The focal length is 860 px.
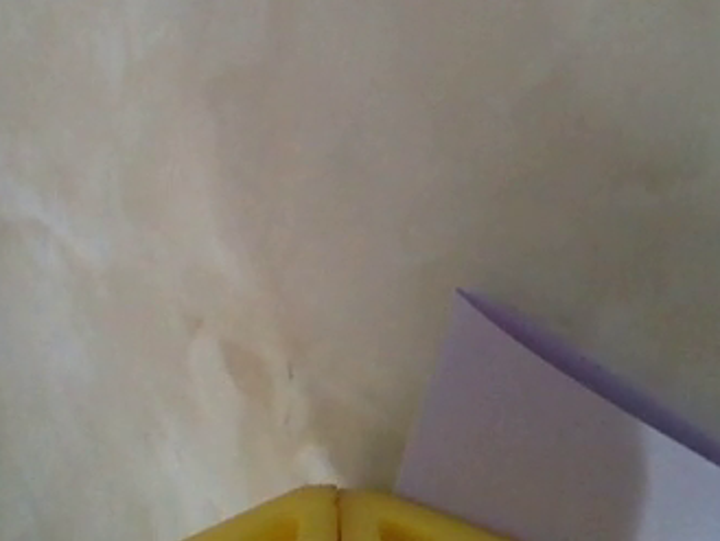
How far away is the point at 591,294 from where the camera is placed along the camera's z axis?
72 mm

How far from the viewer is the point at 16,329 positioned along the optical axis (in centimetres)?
15.2

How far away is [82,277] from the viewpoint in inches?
5.17

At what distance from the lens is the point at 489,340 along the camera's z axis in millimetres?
79

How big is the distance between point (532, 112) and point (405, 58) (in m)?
0.014

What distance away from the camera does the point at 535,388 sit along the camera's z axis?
0.251 ft

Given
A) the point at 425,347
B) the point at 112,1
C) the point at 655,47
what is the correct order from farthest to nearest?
the point at 112,1
the point at 425,347
the point at 655,47

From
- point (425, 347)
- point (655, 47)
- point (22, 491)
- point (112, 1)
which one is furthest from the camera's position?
point (22, 491)

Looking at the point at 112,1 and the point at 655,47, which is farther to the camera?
the point at 112,1

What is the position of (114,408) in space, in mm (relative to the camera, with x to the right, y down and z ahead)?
(-38, 21, 133)

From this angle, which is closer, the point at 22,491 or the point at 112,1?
the point at 112,1

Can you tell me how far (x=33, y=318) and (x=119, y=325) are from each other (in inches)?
1.12

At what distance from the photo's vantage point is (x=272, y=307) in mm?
101

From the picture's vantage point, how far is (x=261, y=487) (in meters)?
0.110

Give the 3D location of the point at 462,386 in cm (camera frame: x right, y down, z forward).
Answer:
(1.0, 1.1, 8.2)

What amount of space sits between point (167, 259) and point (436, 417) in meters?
0.047

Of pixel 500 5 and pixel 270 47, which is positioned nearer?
pixel 500 5

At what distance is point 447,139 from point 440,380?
0.075ft

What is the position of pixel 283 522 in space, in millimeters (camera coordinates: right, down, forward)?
(-7, 24, 83)

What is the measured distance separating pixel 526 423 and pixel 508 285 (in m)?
0.012

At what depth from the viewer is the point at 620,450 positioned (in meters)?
0.072

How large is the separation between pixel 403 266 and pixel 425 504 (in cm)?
2.4

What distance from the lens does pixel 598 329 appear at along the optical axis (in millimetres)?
72
